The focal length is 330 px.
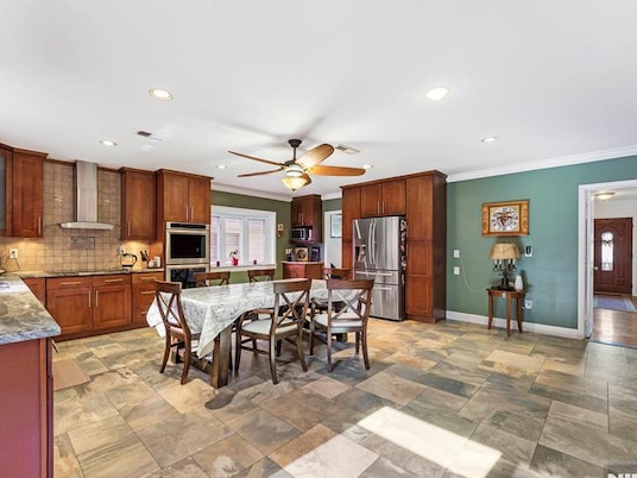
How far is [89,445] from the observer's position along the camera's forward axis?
76.2 inches

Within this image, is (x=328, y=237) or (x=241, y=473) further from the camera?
(x=328, y=237)

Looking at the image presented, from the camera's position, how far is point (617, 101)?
9.18ft

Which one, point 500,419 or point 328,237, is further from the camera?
point 328,237

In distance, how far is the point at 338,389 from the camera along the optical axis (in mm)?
2785

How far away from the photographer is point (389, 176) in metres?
5.47

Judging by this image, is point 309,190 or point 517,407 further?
point 309,190

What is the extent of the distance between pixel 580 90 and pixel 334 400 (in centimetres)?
295

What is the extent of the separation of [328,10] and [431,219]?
156 inches

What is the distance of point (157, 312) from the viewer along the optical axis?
10.3ft

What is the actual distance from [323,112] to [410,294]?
3.48 metres

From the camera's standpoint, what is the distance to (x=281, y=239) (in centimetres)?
744

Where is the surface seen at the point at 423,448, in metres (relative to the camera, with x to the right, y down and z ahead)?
(0.63, 1.26, 2.02)

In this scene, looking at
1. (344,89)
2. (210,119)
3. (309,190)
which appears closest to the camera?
(344,89)

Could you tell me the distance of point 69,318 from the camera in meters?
3.95

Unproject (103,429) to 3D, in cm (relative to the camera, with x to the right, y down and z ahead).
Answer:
(-142, 126, 210)

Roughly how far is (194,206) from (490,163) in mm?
4398

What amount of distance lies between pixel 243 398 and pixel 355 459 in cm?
105

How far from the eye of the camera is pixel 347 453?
76.3 inches

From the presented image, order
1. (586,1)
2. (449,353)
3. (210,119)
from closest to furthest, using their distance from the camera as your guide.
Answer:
(586,1), (210,119), (449,353)

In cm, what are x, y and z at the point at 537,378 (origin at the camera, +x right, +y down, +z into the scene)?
(198, 127, 313)

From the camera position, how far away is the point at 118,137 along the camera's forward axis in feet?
11.3

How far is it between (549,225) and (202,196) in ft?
16.6
